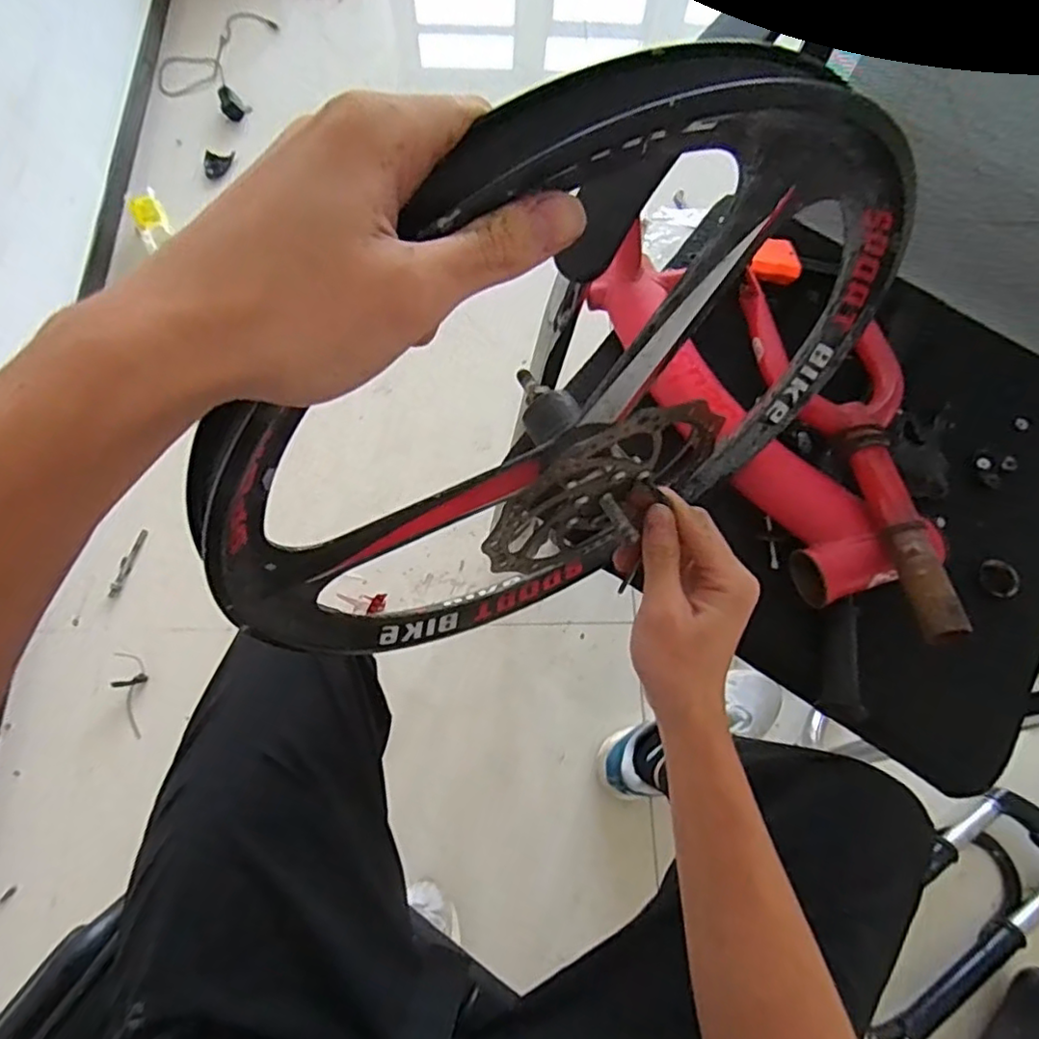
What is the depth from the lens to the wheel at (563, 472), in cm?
36.6
